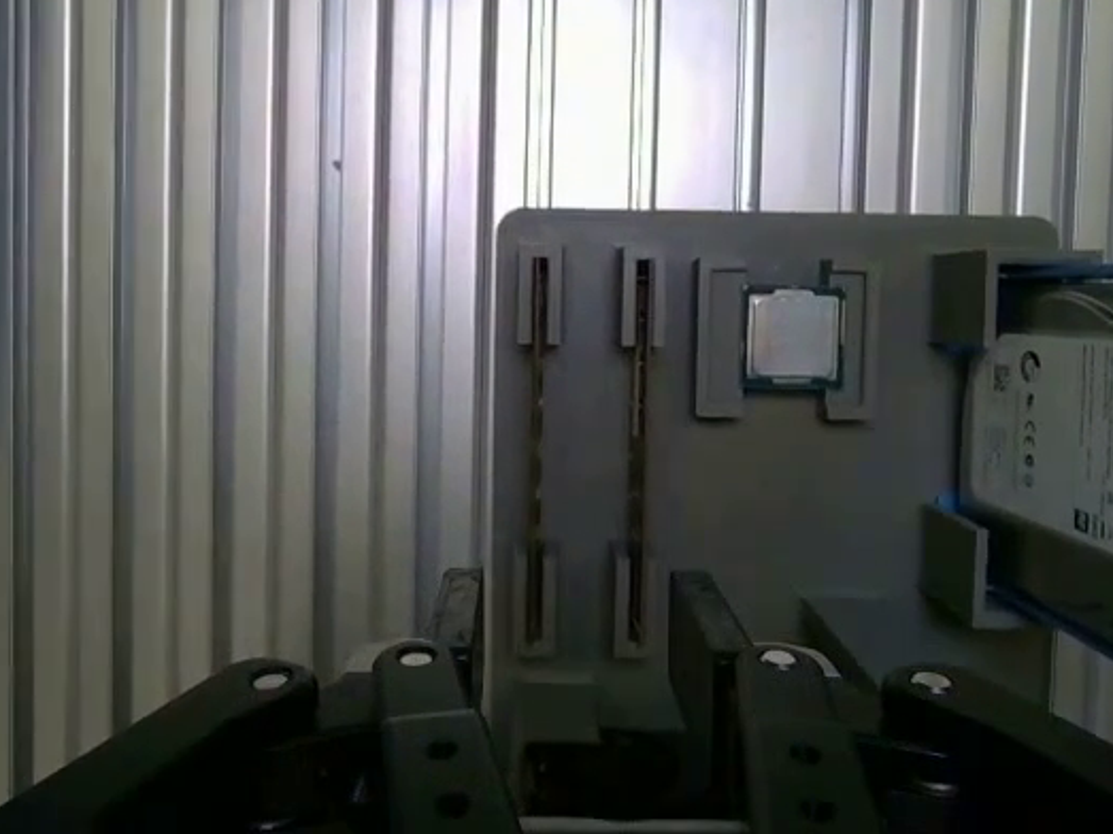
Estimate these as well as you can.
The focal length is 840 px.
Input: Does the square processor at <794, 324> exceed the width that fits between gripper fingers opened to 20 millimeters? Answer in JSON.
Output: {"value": true}
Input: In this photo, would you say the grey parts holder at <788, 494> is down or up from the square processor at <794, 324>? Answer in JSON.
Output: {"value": "down"}
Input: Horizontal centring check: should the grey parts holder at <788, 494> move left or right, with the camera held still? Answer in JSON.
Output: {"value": "left"}
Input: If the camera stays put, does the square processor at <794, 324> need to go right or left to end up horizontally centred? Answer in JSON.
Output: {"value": "left"}
